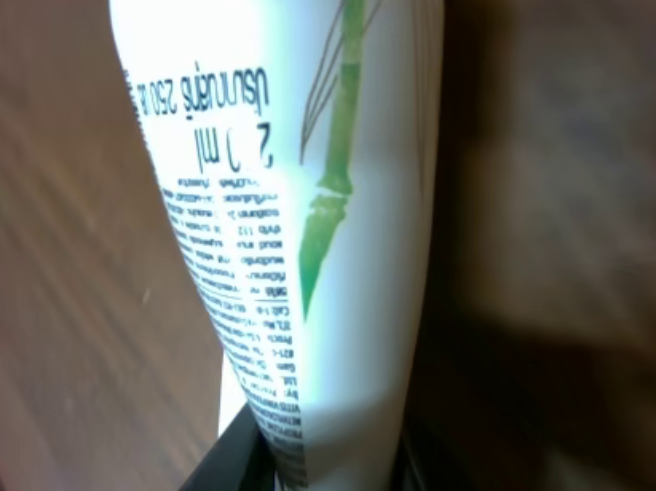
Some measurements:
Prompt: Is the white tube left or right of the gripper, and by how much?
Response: Best guess: 0.5 centimetres to the left.

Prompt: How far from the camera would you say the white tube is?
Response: Looks like 5.4 centimetres.

